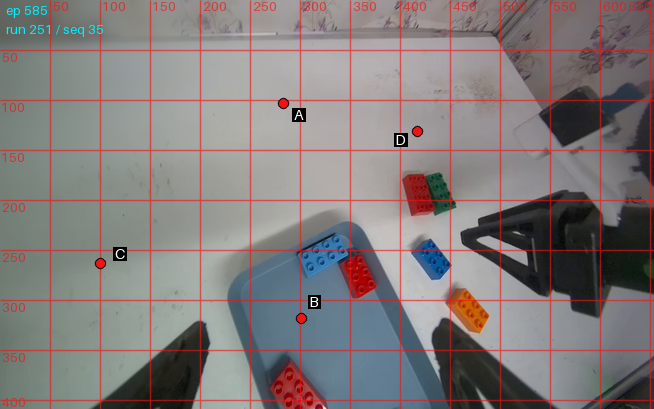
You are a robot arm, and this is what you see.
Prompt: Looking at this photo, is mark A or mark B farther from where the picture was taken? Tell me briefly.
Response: That's mark A.

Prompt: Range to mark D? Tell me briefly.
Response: 45.2 cm from the camera.

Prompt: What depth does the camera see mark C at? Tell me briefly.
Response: About 27.8 cm.

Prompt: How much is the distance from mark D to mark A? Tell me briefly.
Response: ~26.2 cm

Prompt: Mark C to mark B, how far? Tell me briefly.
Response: Approximately 25.4 cm.

